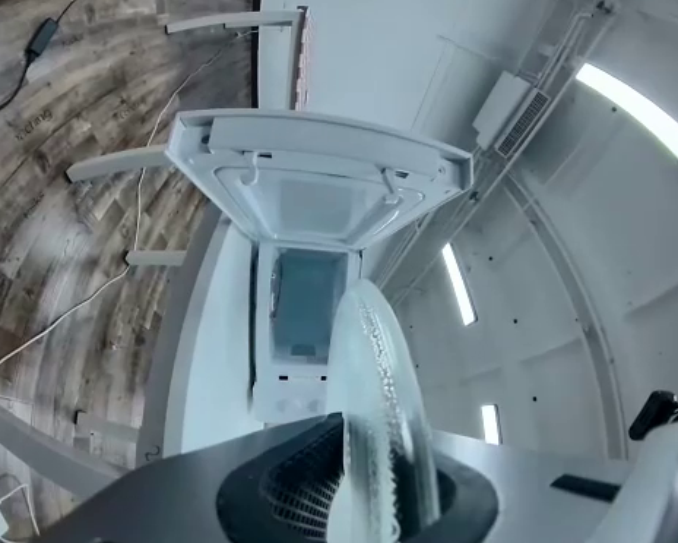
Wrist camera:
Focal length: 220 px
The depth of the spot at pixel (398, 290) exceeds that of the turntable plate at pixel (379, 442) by 16.2 feet.
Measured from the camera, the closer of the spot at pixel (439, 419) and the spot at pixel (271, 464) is the spot at pixel (271, 464).
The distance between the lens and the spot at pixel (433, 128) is 8.7 feet.
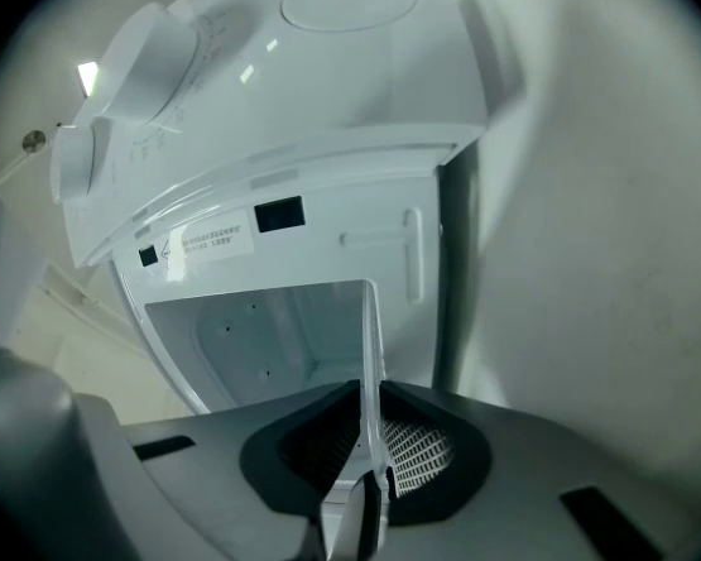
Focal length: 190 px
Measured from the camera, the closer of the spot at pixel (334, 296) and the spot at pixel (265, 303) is the spot at pixel (265, 303).
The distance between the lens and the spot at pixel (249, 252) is 0.3 feet.
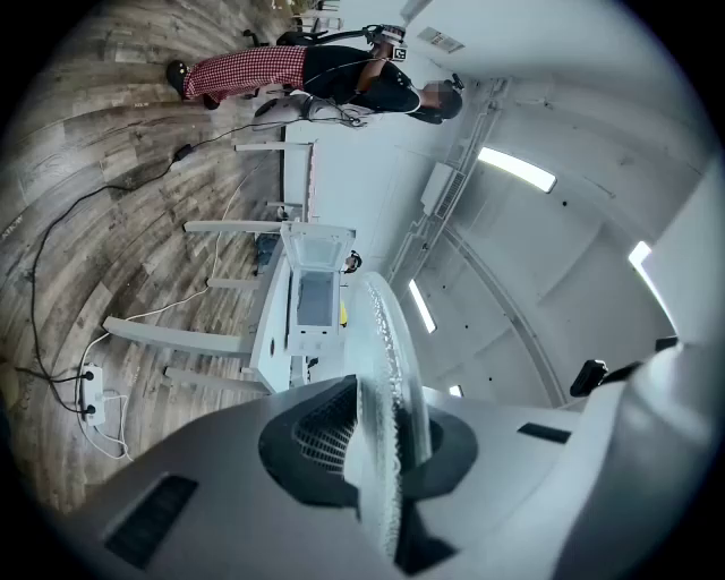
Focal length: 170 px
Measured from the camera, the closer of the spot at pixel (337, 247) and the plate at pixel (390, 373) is the plate at pixel (390, 373).
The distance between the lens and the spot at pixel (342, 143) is 7.8 feet.
